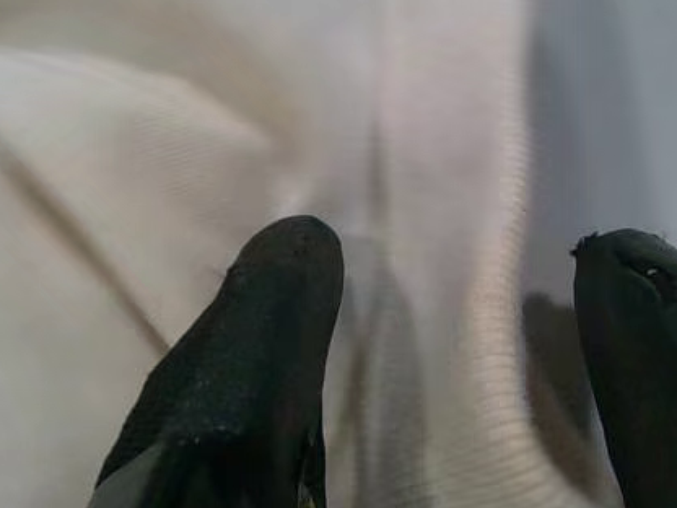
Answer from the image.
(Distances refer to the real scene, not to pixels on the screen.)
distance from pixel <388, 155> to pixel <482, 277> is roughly 2.9 cm
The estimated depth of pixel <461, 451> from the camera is 8.5 cm.
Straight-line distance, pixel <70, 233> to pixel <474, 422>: 6.5 cm.
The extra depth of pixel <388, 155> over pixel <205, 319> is 3.6 cm.
